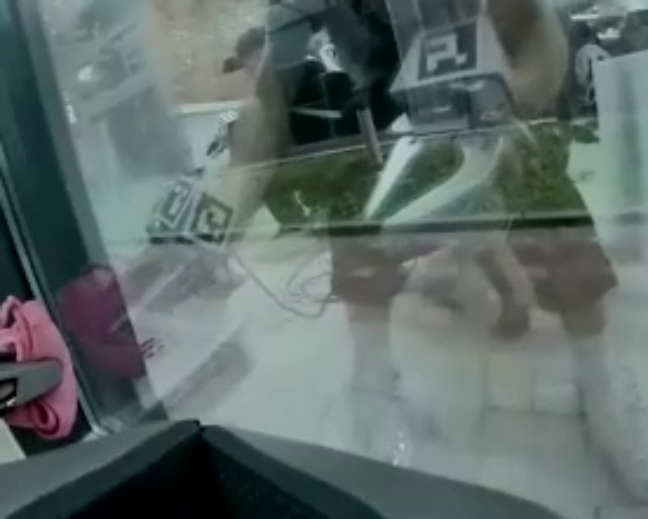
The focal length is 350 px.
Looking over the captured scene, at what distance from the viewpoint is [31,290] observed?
0.319 meters

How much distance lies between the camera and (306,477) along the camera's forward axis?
2.88 inches

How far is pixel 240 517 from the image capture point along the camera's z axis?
8.0 centimetres

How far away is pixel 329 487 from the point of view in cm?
7.0

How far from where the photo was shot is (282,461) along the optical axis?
7.9 cm

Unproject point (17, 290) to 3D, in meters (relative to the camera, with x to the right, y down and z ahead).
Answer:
(-0.346, 0.039, 0.304)

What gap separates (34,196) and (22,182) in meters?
0.022

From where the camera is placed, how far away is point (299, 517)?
6.5 cm

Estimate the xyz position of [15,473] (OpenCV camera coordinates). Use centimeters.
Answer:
(-6.1, 4.8, 4.9)

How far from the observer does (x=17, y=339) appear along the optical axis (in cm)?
23.5

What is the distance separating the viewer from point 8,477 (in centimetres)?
4.7

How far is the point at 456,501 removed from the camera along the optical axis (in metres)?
0.065

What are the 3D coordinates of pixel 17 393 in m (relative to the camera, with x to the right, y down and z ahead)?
(-0.236, 0.115, 0.203)

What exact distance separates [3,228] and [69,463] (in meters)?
0.379
